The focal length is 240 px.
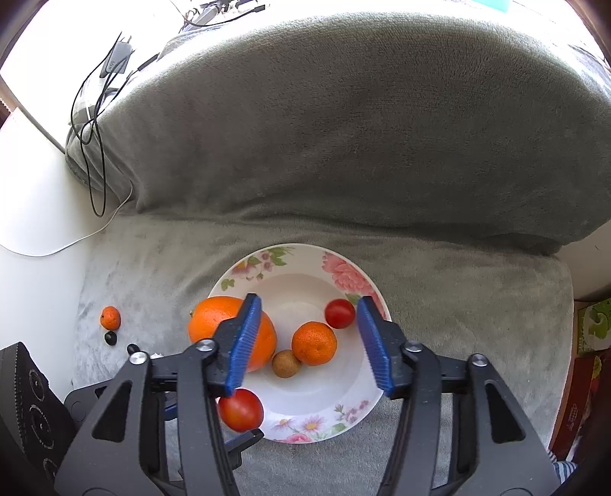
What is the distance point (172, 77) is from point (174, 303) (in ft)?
0.829

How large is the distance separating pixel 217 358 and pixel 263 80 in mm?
149

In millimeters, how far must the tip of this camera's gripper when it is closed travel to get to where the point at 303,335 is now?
58

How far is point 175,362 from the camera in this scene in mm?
65

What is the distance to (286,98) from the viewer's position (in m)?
0.130

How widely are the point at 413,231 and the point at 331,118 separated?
0.139 m

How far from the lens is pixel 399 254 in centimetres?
21.2

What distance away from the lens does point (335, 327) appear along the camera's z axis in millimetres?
183

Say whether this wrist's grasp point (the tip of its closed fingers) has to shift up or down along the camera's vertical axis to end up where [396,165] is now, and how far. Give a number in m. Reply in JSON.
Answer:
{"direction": "up", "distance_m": 0.091}

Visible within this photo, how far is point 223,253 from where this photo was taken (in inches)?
10.42

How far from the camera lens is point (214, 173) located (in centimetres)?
23.8

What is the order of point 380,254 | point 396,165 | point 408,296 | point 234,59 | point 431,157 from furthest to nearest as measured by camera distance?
point 380,254 → point 408,296 → point 396,165 → point 431,157 → point 234,59

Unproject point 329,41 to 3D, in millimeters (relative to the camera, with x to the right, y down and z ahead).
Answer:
(11, -101, 87)

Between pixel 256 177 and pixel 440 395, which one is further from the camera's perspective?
pixel 256 177

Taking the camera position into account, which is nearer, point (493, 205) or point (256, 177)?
point (493, 205)

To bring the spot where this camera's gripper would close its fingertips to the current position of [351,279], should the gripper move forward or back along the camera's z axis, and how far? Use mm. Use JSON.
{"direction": "forward", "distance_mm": 60}

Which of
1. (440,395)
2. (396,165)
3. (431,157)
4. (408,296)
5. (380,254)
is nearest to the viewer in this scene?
(440,395)

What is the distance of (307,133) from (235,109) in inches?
2.23

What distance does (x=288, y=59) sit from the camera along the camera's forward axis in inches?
4.03

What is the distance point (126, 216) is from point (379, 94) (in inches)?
19.15

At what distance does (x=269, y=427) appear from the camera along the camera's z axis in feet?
0.500

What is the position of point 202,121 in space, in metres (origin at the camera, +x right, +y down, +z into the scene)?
(-0.086, -0.099, 0.163)

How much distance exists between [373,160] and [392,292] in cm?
11.7

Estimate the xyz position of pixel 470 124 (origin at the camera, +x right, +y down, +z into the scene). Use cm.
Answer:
(9.6, -6.9, 10.1)

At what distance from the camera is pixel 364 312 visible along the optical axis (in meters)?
0.105

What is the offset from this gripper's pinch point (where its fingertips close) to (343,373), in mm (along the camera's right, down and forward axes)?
(29, 75, 44)

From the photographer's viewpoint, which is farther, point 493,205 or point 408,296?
point 408,296
